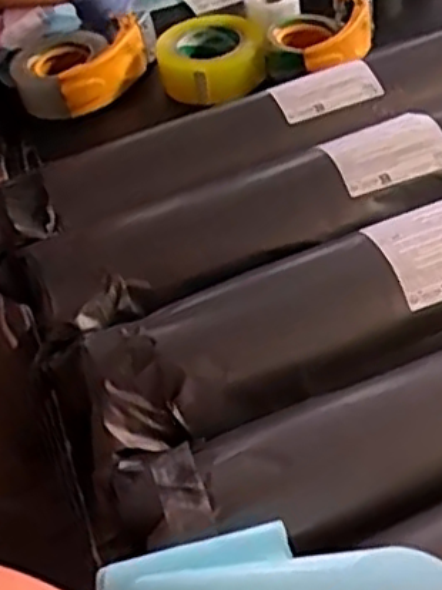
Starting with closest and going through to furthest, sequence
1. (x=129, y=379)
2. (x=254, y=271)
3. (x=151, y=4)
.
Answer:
1. (x=129, y=379)
2. (x=254, y=271)
3. (x=151, y=4)

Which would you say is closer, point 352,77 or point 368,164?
point 368,164

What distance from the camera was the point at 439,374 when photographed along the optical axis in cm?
54.9

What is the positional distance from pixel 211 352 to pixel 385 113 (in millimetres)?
326

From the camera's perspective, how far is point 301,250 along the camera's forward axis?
2.202 ft

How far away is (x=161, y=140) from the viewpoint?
0.777 m

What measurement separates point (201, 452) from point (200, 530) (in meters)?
0.063

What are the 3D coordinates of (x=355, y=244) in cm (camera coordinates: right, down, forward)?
(10.4, -3.9, 64.6)

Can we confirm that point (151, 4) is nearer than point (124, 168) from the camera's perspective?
No

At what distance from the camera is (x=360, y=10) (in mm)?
957

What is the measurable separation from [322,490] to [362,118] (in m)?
0.389

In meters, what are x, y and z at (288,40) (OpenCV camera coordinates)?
(0.078, -0.292, 0.965)

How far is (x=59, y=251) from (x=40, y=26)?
0.579 metres

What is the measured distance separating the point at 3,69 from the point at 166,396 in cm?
64.2

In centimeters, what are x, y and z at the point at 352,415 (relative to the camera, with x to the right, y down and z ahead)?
(8.6, 7.8, 54.3)

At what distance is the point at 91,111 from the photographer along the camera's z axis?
3.276ft

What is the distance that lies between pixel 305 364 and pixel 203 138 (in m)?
0.262

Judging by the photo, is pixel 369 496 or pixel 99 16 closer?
pixel 369 496

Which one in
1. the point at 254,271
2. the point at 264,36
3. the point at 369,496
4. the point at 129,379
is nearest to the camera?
the point at 369,496

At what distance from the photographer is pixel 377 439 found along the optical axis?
531 millimetres

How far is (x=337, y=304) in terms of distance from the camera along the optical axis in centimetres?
60.4

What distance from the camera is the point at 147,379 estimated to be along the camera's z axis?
23.05 inches

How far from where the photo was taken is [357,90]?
78.4cm
